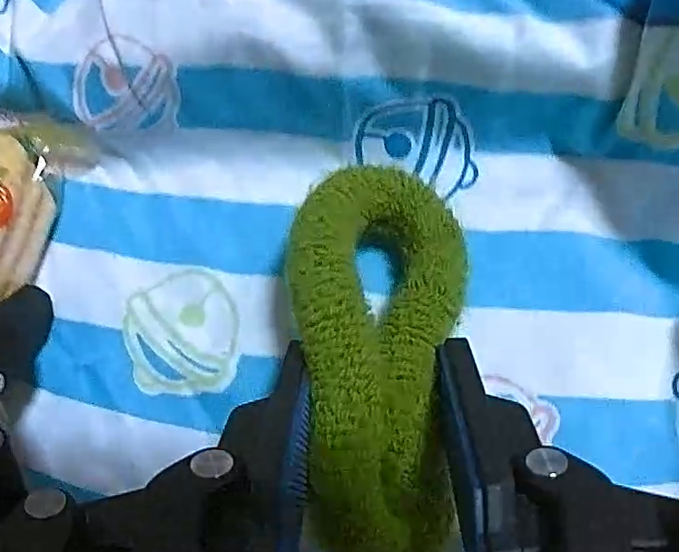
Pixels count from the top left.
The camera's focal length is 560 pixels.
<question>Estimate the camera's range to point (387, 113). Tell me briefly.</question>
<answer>Roughly 14.6 centimeters from the viewpoint.</answer>
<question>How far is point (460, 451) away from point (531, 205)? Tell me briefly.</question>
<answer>Roughly 8.6 centimeters in a straight line.</answer>
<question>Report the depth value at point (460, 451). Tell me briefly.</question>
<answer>Around 8.4 centimeters.</answer>
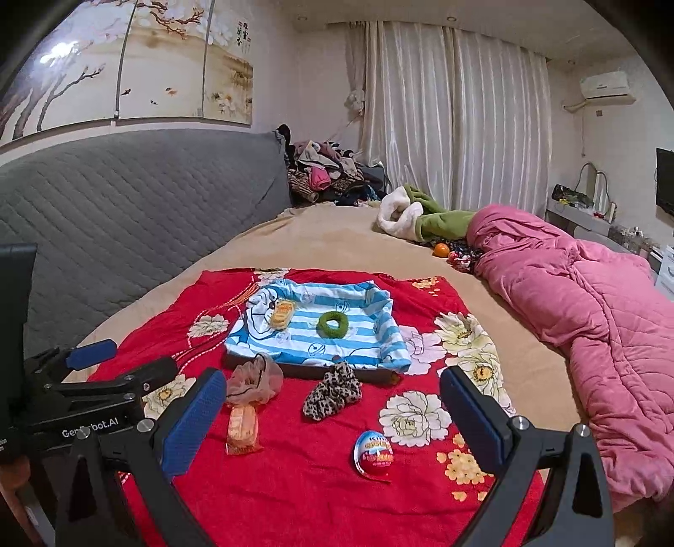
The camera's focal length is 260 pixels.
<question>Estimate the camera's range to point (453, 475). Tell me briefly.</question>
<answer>Roughly 25.0 centimeters from the viewpoint.</answer>
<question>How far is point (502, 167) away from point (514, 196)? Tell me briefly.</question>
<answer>Roughly 35.9 centimeters in a straight line.</answer>
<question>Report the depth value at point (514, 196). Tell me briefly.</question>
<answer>Around 222.2 centimeters.</answer>
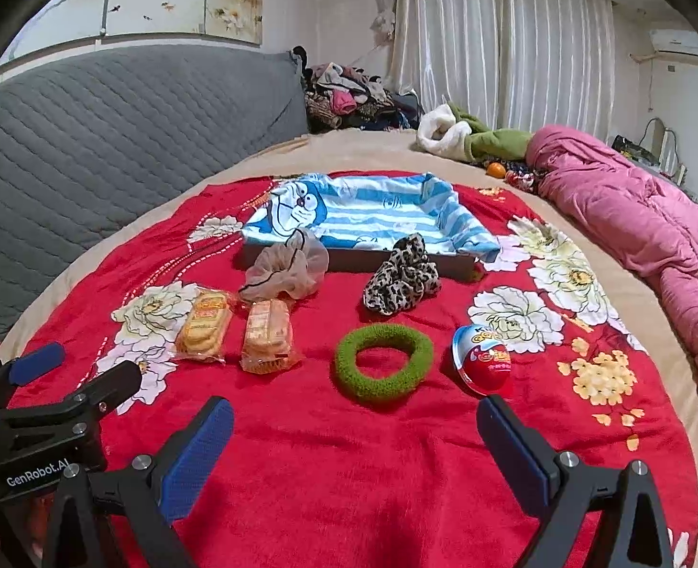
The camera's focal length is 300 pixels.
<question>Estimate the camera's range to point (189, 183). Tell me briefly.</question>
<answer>Roughly 84.2 centimeters from the viewpoint.</answer>
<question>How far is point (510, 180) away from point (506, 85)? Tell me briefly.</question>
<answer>Roughly 201.8 centimeters in a straight line.</answer>
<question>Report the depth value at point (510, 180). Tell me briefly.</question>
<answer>Around 78.5 centimeters.</answer>
